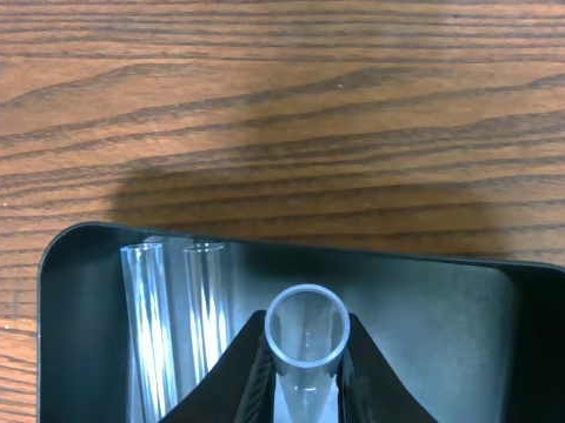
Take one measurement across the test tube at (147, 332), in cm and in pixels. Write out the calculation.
Real span ≈ 1.7 cm
Endpoints: (131, 335), (170, 330)
Span in pixels = √((170 − 131)² + (335 − 330)²) = 39 px
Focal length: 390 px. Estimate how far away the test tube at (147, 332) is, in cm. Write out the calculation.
Distance from the camera = focal length × real span ÷ span in pixels = 390 × 1.7 ÷ 39 = 17.0 cm
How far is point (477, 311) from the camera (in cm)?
15.8
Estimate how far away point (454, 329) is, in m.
0.160
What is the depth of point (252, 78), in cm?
16.7
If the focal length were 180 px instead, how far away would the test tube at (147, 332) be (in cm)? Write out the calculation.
Distance from the camera = focal length × real span ÷ span in pixels = 180 × 1.7 ÷ 39 = 7.8 cm
